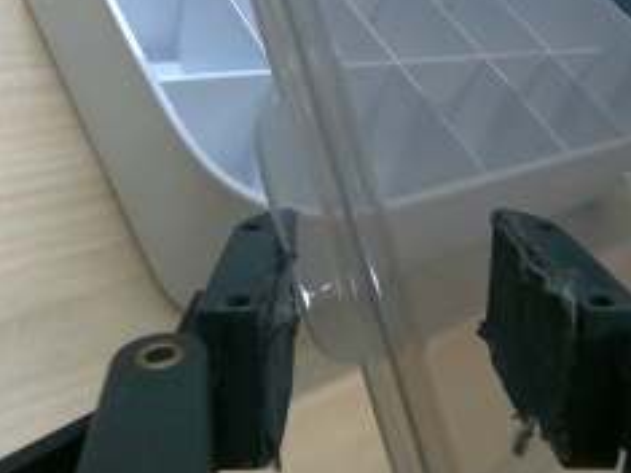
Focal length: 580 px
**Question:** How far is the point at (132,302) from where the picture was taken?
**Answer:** 20.6 centimeters

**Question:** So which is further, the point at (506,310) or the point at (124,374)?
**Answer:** the point at (506,310)

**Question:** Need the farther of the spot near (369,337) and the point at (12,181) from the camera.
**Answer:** the point at (12,181)

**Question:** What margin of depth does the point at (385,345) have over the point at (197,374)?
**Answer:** 3.2 centimeters

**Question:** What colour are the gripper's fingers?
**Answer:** The gripper's fingers are black.

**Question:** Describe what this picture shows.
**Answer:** A black two-fingered gripper is around a clear plastic piece in front of a white tray divided into compartments, on a light wooden surface.

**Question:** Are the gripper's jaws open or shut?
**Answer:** Open

